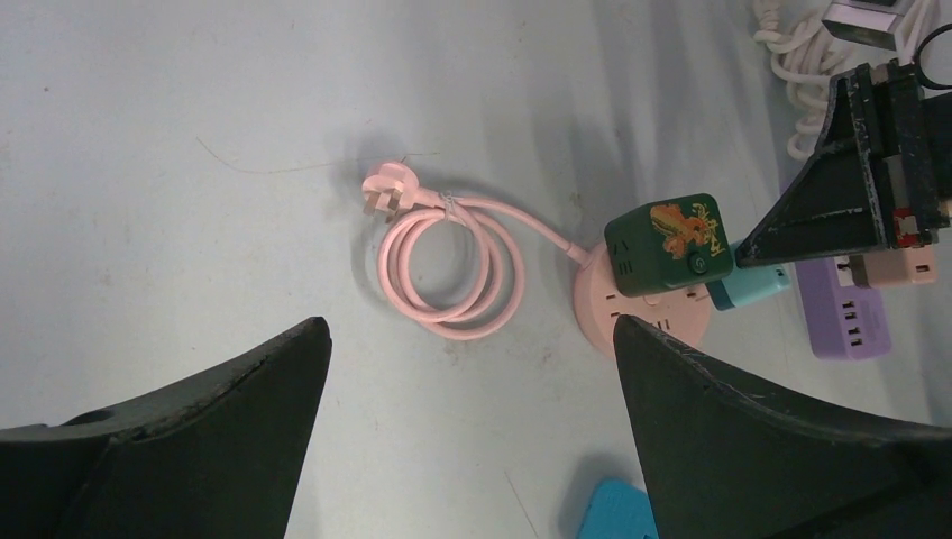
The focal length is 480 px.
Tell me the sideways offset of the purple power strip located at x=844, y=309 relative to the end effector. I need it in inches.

About 12.0 inches to the right, I think.

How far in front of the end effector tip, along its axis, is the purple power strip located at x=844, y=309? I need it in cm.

14.3 centimeters in the pointing direction.

